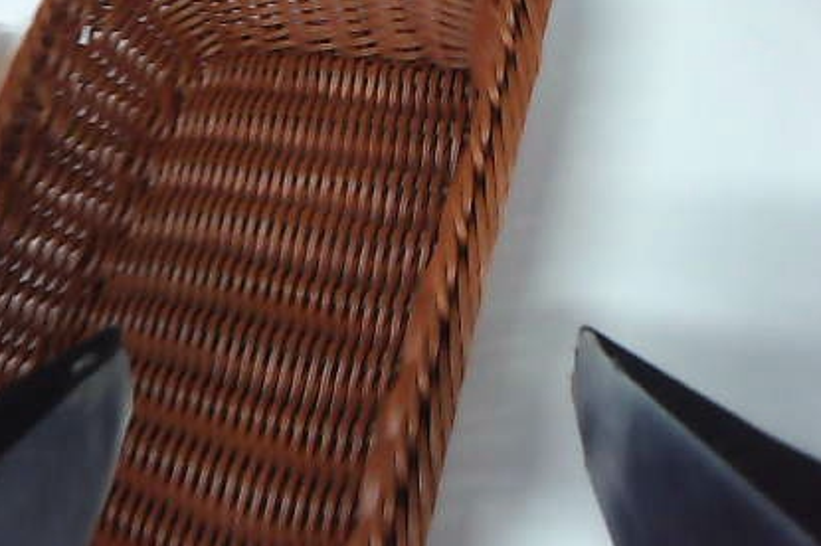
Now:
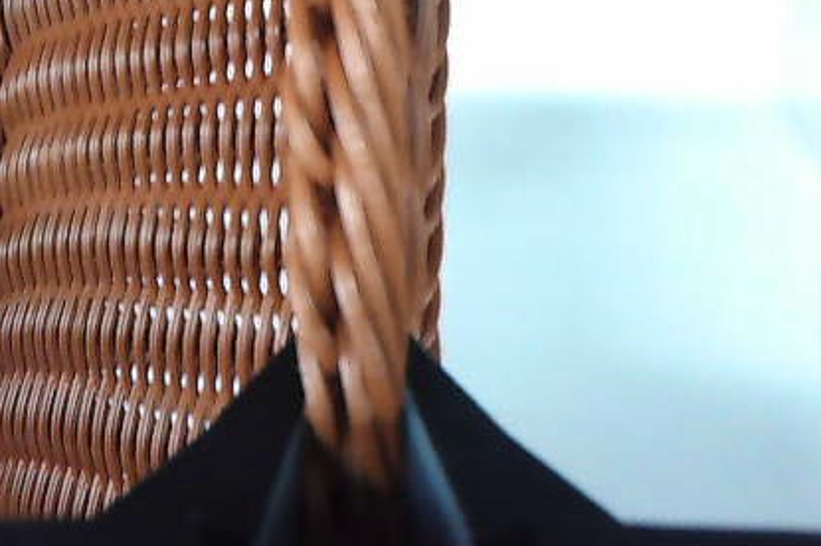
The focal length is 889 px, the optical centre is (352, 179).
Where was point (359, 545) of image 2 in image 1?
moved
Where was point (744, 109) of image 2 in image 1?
out of view
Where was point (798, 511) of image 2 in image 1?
out of view
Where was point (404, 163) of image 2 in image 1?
moved
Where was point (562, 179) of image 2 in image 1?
hidden
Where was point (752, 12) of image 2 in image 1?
out of view
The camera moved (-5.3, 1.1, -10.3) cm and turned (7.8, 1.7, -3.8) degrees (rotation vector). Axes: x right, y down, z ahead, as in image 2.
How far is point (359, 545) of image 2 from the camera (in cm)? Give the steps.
In image 1: it moved, so can't triangulate
Depth by eye: about 10.4 cm
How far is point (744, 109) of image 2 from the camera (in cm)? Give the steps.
In image 1: out of view, so can't triangulate
Depth by eye: about 44.2 cm
